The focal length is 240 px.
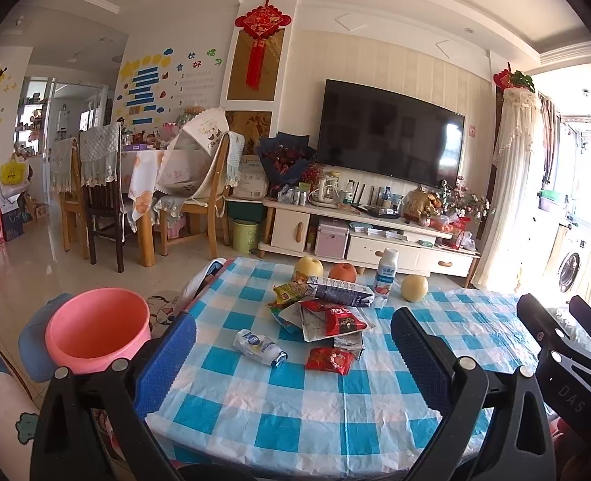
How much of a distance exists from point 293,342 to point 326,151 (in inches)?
64.41

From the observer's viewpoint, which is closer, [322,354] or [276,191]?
[322,354]

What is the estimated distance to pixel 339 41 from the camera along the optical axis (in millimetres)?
1514

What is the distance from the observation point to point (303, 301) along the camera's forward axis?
0.457m

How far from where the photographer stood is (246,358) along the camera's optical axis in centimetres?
37.1

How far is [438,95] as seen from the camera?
1546 mm

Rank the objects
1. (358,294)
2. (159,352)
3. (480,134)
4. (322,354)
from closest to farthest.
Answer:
(159,352) < (322,354) < (358,294) < (480,134)

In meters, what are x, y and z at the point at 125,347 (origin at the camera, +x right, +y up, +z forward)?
(-0.251, -0.157, 0.267)

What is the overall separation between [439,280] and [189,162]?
2.113m

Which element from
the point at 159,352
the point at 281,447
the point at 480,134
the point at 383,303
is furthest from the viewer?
the point at 480,134

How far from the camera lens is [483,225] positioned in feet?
5.488

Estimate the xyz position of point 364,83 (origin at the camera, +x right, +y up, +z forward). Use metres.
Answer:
(0.561, 1.275, 1.616)

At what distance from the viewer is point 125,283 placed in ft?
3.938

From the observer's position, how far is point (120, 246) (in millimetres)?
1263

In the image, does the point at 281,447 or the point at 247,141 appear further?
the point at 247,141

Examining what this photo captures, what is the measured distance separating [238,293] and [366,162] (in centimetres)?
158.4

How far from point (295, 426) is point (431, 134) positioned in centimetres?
208.8

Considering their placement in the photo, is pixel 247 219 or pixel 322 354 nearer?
pixel 322 354

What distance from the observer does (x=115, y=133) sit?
954 mm

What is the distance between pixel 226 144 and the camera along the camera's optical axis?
4.577 feet

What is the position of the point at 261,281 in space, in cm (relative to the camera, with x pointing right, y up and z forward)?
(-9.1, -10.7, 63.4)

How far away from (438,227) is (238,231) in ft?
5.113

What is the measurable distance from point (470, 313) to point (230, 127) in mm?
2035
